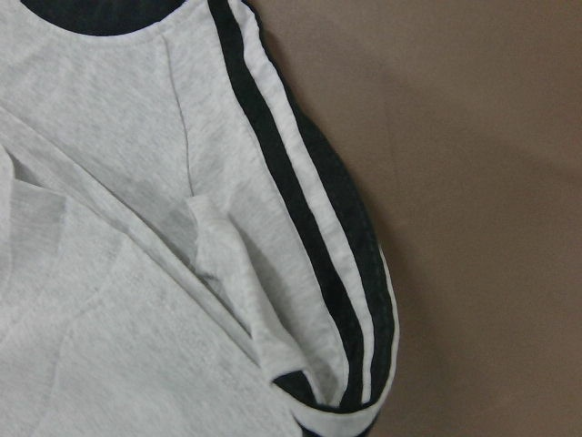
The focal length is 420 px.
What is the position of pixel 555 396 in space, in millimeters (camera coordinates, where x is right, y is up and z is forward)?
(114, -77, 181)

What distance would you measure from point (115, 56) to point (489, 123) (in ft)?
0.624

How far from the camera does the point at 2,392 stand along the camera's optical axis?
268mm

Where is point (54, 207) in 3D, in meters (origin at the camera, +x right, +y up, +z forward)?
(-0.137, 0.006, 0.243)

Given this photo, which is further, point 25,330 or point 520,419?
point 25,330

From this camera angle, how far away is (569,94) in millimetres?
170

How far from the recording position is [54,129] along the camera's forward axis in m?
0.239

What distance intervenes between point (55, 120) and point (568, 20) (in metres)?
0.256

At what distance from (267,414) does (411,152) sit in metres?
0.138

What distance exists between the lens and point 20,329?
0.845ft

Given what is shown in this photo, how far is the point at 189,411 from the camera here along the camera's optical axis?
0.224m

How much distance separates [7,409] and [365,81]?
294 millimetres

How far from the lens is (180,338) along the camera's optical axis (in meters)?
0.220

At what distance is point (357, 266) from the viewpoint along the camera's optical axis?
0.631 ft

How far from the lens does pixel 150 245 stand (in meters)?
0.225

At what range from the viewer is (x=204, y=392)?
0.218 metres

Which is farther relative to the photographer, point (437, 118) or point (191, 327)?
point (191, 327)

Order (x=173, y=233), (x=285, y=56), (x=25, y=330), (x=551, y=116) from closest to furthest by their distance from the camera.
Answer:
1. (x=551, y=116)
2. (x=285, y=56)
3. (x=173, y=233)
4. (x=25, y=330)

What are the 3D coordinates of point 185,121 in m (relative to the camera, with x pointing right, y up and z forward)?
(-0.055, 0.049, 0.217)

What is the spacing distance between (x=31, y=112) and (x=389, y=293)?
0.732 ft

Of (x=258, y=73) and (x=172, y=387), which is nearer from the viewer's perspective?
(x=258, y=73)

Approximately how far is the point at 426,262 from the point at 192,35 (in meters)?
0.161

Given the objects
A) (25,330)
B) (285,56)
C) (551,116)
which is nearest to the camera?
(551,116)
